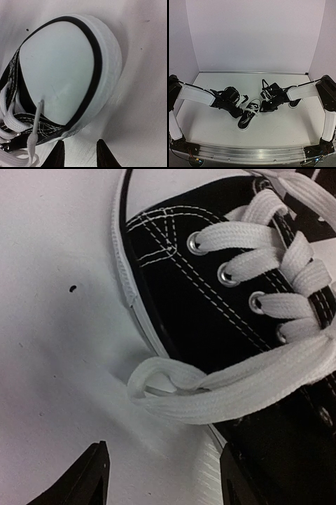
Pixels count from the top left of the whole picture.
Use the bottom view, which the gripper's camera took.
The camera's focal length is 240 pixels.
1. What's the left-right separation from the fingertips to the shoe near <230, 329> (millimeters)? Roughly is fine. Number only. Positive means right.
+23
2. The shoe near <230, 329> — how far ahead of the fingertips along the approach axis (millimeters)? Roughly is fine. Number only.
17
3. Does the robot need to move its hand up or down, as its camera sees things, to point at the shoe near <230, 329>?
up
